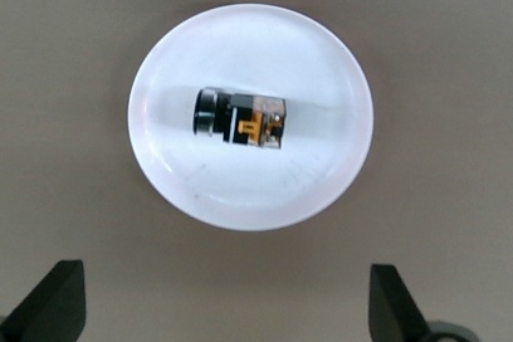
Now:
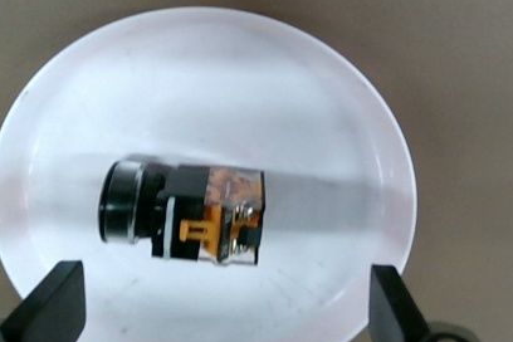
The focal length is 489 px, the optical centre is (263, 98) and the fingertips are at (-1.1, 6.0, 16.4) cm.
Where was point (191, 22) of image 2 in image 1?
[246, 10]
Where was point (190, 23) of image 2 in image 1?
[245, 11]
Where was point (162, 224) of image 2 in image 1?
[229, 122]
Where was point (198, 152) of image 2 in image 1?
[246, 87]
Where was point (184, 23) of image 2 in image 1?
[241, 11]
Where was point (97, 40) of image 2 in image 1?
[193, 21]
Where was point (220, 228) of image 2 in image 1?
[260, 126]
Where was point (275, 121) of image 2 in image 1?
[292, 70]
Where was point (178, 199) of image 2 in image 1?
[238, 109]
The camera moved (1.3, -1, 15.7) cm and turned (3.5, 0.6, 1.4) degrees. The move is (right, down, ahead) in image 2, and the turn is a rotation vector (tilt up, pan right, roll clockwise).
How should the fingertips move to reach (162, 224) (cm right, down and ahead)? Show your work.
Match in image 1: (229, 122)
Lens distortion: small
Without the rotation = (229, 122) rotated by (-3.5, -0.6, -1.4) degrees = (225, 153)
Parallax in y = 153 − 224 = -71 px
Pixels from centre = 153 − 98 = 55 px
Depth = (focal length × move down − pixels from centre × move ahead) / parallax = (489 × (-1) − 55 × 15.7) / (-71) = (-489 − 863.5) / (-71) = -1352.5 / (-71) = 19.0 cm
Right of the camera = (x − centre x) × depth / focal length = (162 − 263) × 19.0 / 489 = -3.9 cm
Down from the camera = (y − centre y) × depth / focal length = (224 − 98) × 19.0 / 489 = 4.9 cm
From the fingertips = (right, down, depth) − fingertips = (-3.9, 4.9, 19.0) − (-1.1, 6.0, 16.4) = (-2.8, -1.1, 2.6) cm
If I closed now, would that point be between the fingertips? no
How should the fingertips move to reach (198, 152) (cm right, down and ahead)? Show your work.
Match in image 1: (246, 87)
Lens distortion: small
Without the rotation = (246, 87) rotated by (-3.5, -0.6, -1.4) degrees = (241, 117)
Parallax in x = 241 − 198 = 43 px
Pixels from centre = 241 − 263 = -22 px
Depth = (focal length × move right − pixels from centre × move ahead) / parallax = (489 × 1.3 − (-22) × 15.7) / 43 = (635.7 − (-345.4)) / 43 = 981.1 / 43 = 22.8 cm
Right of the camera = (x − centre x) × depth / focal length = (198 − 263) × 22.8 / 489 = -3.0 cm
Down from the camera = (y − centre y) × depth / focal length = (152 − 98) × 22.8 / 489 = 2.5 cm
From the fingertips = (right, down, depth) − fingertips = (-3.0, 2.5, 22.8) − (-1.1, 6.0, 16.4) = (-1.9, -3.5, 6.4) cm
If I closed now, would that point be between the fingertips? no
